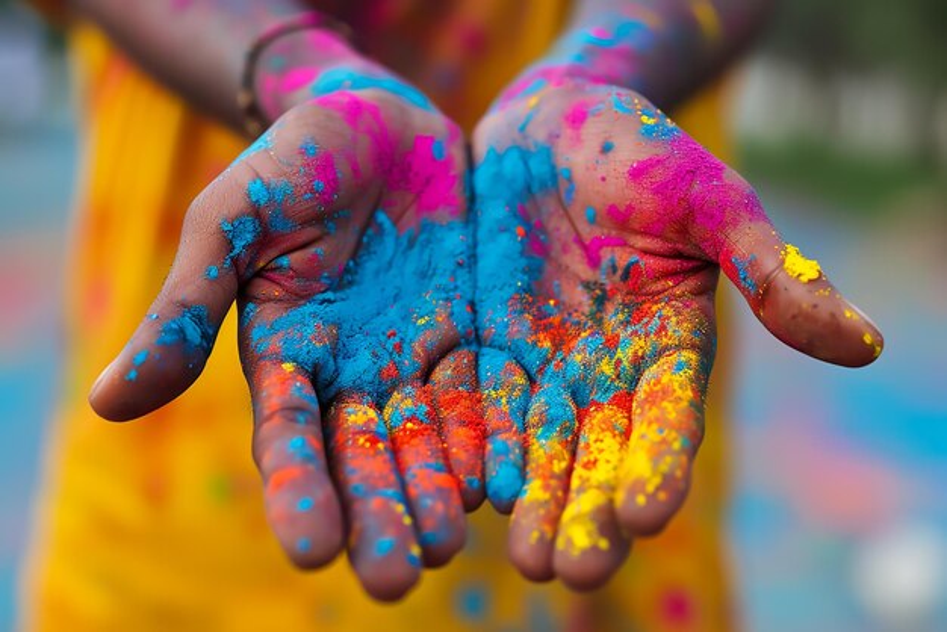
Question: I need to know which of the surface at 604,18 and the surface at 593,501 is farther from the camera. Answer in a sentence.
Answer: The farther one is the surface at 604,18.

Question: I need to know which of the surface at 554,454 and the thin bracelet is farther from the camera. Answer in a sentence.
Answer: The farther one is the thin bracelet.

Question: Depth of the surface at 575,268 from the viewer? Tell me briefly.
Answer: Depth: 461 millimetres.

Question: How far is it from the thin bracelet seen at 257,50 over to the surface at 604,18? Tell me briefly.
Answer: About 124 millimetres.

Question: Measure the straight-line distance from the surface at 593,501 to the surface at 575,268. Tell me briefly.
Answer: Roughly 96 millimetres.

